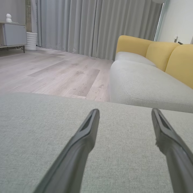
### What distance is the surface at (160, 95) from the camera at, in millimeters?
roughly 615 mm

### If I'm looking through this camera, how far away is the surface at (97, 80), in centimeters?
roughly 181.8 cm

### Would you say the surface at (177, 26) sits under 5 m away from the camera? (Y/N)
Y

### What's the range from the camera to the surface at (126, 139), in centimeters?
roughly 25.6 cm

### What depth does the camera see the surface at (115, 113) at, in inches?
roughly 13.9 in

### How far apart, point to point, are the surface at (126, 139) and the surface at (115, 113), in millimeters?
roughly 105 mm

